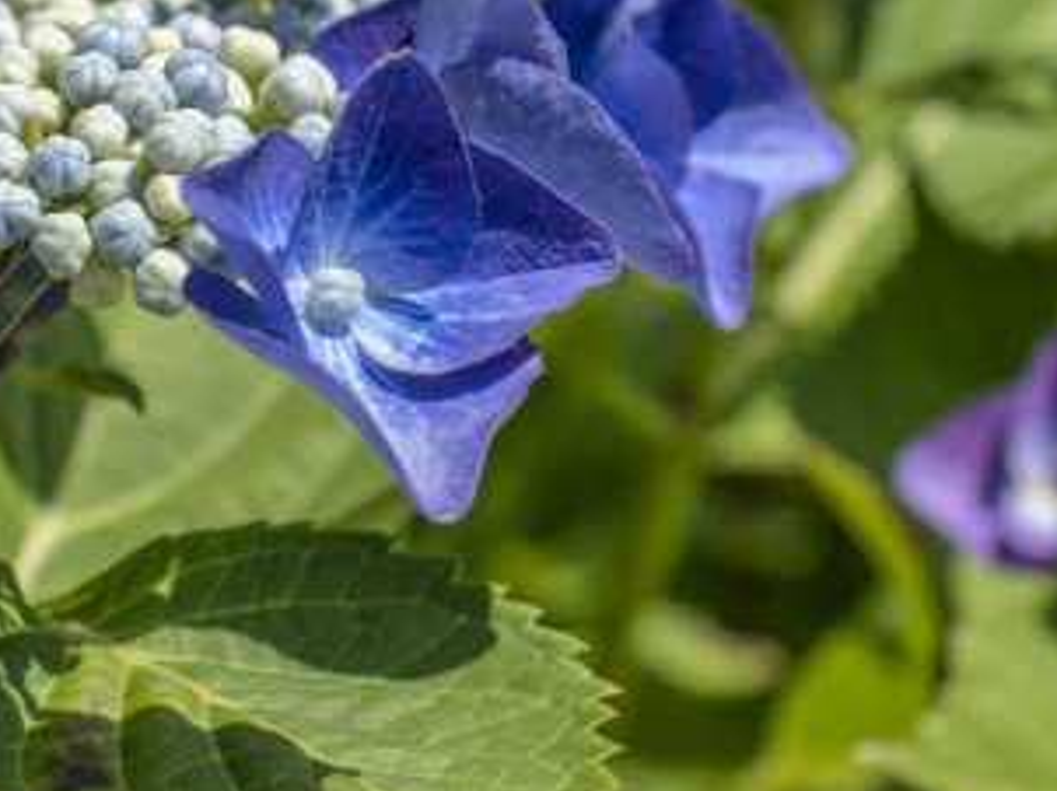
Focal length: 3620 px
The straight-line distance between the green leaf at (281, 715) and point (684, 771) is 0.28 m.
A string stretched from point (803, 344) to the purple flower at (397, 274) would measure 0.25 m.
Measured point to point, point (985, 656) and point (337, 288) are 0.18 m apart.
